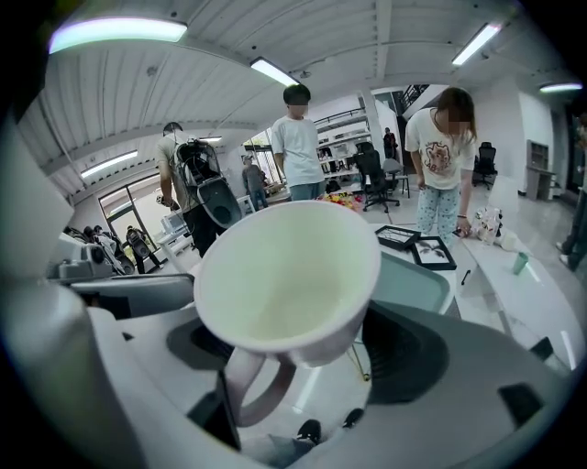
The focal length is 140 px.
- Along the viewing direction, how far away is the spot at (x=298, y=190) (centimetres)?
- 119.9 centimetres.
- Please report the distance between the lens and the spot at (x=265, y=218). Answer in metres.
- 0.097 metres.
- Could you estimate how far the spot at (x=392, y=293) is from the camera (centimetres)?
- 25.9 centimetres.
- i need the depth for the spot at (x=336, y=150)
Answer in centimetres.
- 287.7 centimetres.
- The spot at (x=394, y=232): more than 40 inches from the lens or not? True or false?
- False.
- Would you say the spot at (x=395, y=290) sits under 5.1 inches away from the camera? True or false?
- False.
